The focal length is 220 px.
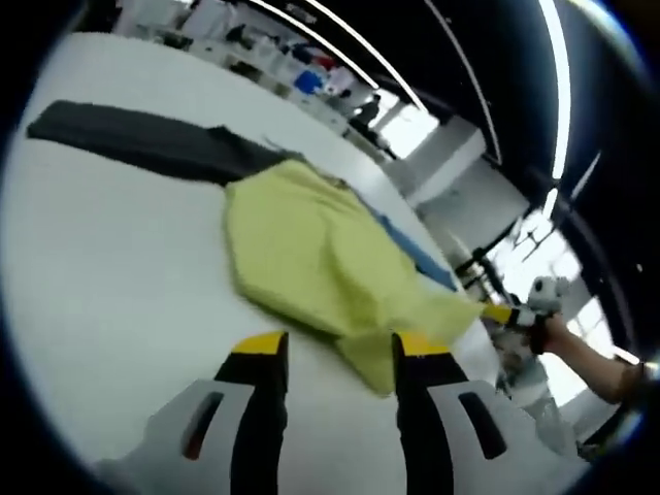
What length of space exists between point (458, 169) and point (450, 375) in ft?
15.993

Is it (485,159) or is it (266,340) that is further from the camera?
(485,159)

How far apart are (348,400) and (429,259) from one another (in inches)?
19.96

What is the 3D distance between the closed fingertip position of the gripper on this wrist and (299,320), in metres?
0.042

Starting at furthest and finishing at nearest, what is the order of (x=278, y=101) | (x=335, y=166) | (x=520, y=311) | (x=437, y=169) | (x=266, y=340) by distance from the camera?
(x=437, y=169)
(x=278, y=101)
(x=335, y=166)
(x=520, y=311)
(x=266, y=340)

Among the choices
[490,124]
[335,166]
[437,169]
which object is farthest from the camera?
[437,169]

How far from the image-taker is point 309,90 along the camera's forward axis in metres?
1.964

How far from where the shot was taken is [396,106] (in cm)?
560.9

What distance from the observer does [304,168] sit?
328 mm

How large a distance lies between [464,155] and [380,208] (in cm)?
433.7

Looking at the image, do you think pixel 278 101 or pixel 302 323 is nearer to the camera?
pixel 302 323

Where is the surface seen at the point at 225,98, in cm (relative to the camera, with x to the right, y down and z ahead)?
(-25.0, -31.5, 35.8)

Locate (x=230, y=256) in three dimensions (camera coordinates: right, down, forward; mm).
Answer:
(-81, 11, 149)

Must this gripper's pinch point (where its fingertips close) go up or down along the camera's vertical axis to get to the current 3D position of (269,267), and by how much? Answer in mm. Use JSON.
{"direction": "up", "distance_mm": 30}

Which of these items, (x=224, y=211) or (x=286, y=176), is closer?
(x=224, y=211)

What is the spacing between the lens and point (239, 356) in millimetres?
79

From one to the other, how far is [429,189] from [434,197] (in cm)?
33.4

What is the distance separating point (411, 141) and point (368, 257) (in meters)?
5.722

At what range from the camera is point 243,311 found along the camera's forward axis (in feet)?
0.423

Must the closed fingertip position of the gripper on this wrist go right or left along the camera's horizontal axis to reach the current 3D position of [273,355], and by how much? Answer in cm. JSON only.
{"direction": "left", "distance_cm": 2.6}

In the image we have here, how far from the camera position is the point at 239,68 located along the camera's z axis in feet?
10.131

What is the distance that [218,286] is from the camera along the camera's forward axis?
12.7cm

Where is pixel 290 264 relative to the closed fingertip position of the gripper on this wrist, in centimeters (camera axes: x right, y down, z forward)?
(-4.0, -3.0, 6.2)

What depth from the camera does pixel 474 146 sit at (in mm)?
3591

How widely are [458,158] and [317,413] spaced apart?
4699 millimetres

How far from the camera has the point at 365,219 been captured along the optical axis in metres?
0.398

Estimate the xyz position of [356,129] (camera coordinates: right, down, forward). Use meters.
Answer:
(0.229, -1.457, 2.587)
